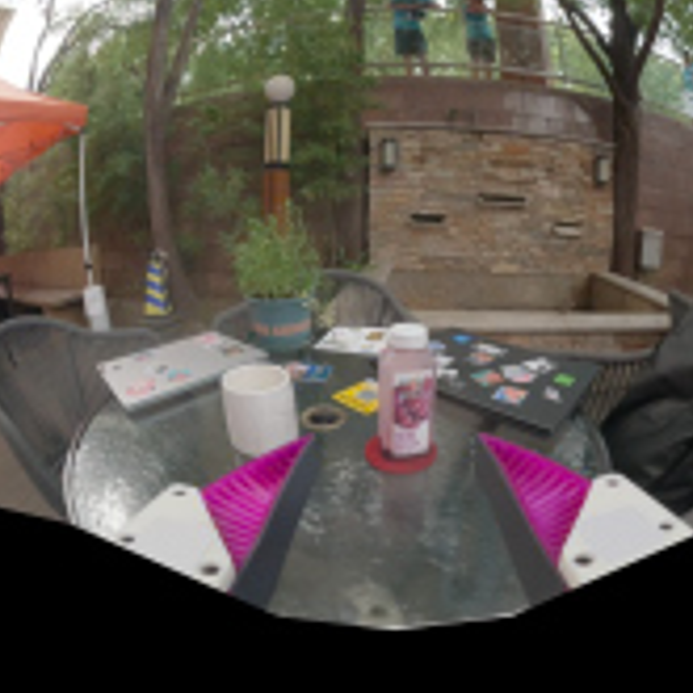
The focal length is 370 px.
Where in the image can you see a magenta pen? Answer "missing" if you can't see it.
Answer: missing
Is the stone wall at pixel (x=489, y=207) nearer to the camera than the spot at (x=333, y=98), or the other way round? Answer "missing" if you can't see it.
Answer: The spot at (x=333, y=98).
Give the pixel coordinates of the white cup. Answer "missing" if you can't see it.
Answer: (x=262, y=409)
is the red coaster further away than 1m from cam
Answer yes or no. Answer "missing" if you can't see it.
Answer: No.
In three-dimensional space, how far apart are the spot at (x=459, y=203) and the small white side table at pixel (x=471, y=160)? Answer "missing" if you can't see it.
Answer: missing
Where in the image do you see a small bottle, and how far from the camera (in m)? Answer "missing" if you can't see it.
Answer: (x=409, y=392), 0.38m
